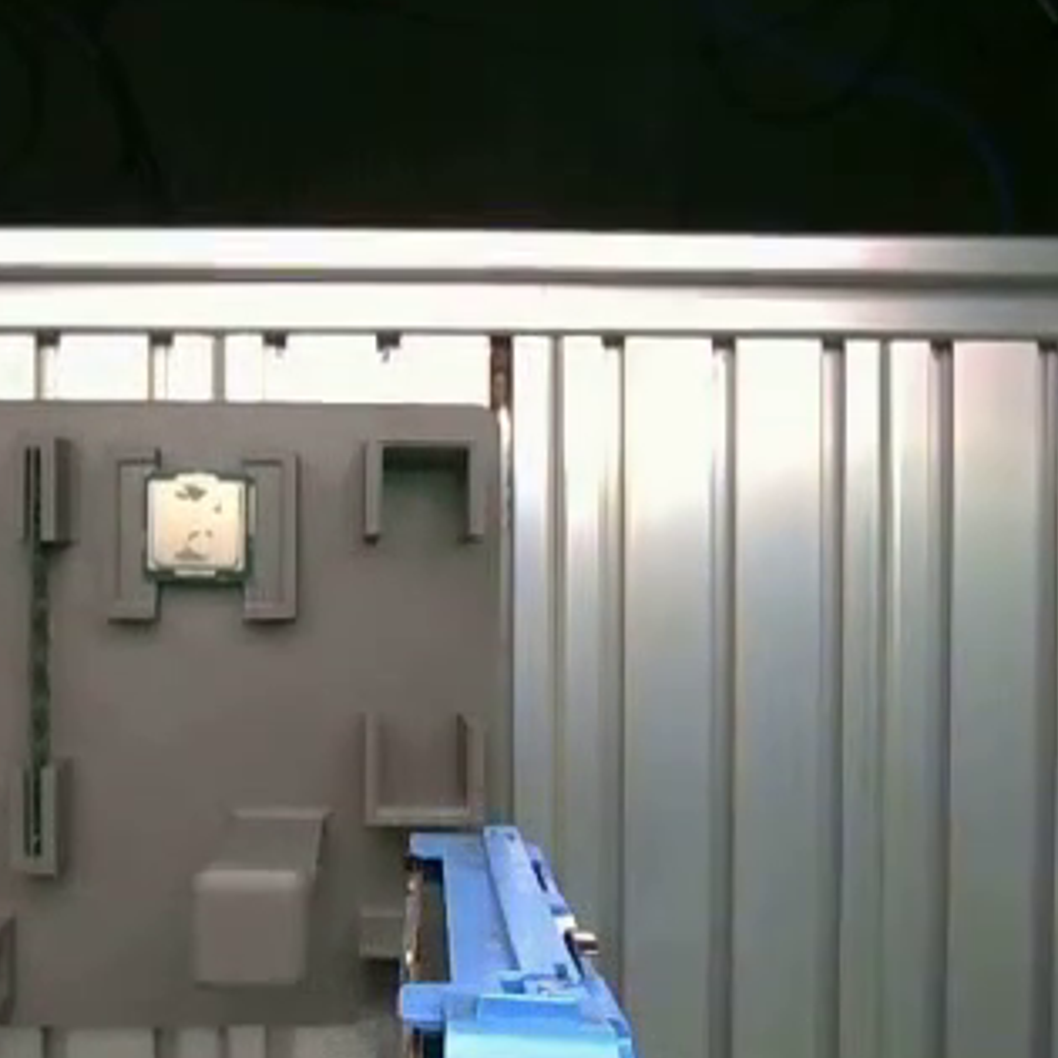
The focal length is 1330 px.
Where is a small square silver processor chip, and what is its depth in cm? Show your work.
Position in the image: (196, 512)
Edges: (199, 475), (199, 579)
Apparent size = 579 − 475 = 104 px
True size ≈ 3.5 cm
Depth = focal length × true size ÷ apparent size = 1330 × 3.5 ÷ 104 = 44.8 cm
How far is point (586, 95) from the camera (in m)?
1.311
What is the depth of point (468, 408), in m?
0.466
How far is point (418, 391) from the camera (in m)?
0.472
